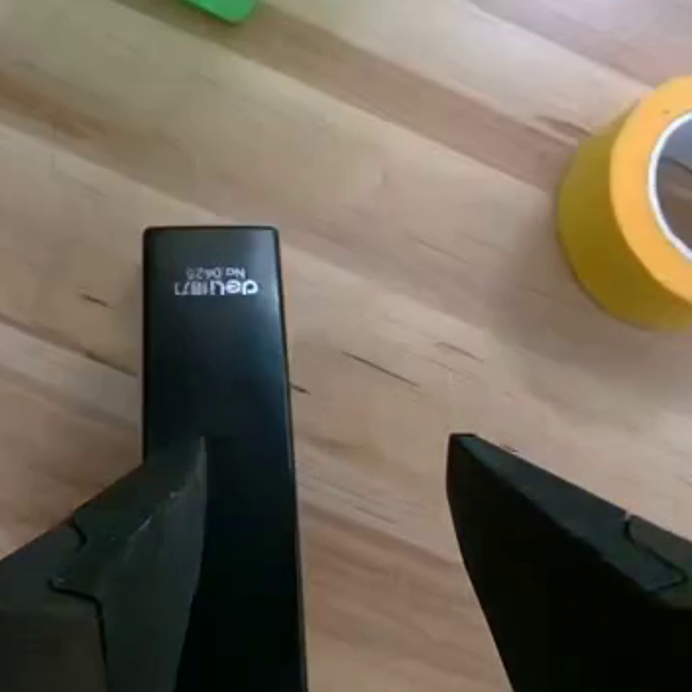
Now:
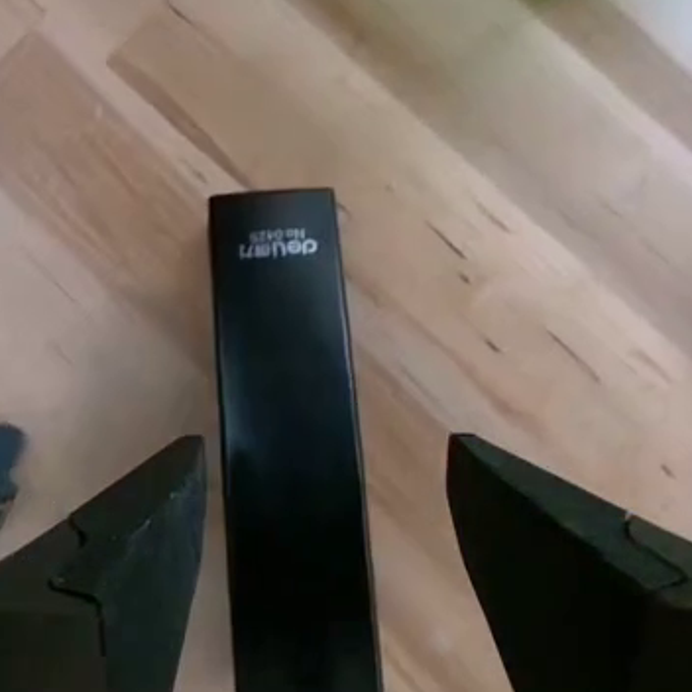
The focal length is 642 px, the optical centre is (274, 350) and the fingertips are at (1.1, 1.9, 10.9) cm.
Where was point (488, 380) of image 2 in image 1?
[306, 424]
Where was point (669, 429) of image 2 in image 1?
[498, 408]
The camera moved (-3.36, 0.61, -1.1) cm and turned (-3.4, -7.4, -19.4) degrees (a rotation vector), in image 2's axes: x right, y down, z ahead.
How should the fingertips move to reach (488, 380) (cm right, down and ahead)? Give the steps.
Match in image 1: (306, 424)
Lens distortion: small
Without the rotation = (306, 424) rotated by (3.4, 7.4, 19.4) degrees = (368, 407)
Disparity in x = 368 - 488 = -120 px
Pixels from centre = 368 - 274 = 94 px
Depth = (focal length · move right - pixels from centre · move ahead) / disparity = (642 · (-3.36) - 94 · (-1.1)) / (-120) = (-2157.12 - (-103.4)) / (-120) = -2053.72 / (-120) = 17.1 cm
Right of the camera = (x - centre x) · depth / focal length = (488 - 274) · 17.1 / 642 = 5.7 cm
Down from the camera = (y - centre y) · depth / focal length = (380 - 350) · 17.1 / 642 = 0.8 cm
From the fingertips = (right, down, depth) - fingertips = (5.7, 0.8, 17.1) - (1.1, 1.9, 10.9) = (4.6, -1.1, 6.2) cm
Is that point where the fingertips would close? no
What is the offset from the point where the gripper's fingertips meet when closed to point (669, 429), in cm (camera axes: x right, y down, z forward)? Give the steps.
Match in image 1: (498, 408)
Lens distortion: small
Without the rotation = (498, 408) rotated by (3.4, 7.4, 19.4) degrees = (565, 461)
Disparity in x = 565 - 669 = -104 px
Pixels from centre = 565 - 274 = 291 px
Depth = (focal length · move right - pixels from centre · move ahead) / disparity = (642 · (-3.36) - 291 · (-1.1)) / (-104) = (-2157.12 - (-320.1)) / (-104) = -1837.02 / (-104) = 17.7 cm
Right of the camera = (x - centre x) · depth / focal length = (669 - 274) · 17.7 / 642 = 10.9 cm
Down from the camera = (y - centre y) · depth / focal length = (429 - 350) · 17.7 / 642 = 2.2 cm
From the fingertips = (right, down, depth) - fingertips = (10.9, 2.2, 17.7) - (1.1, 1.9, 10.9) = (9.8, 0.3, 6.8) cm
Is that point where the fingertips would close? no
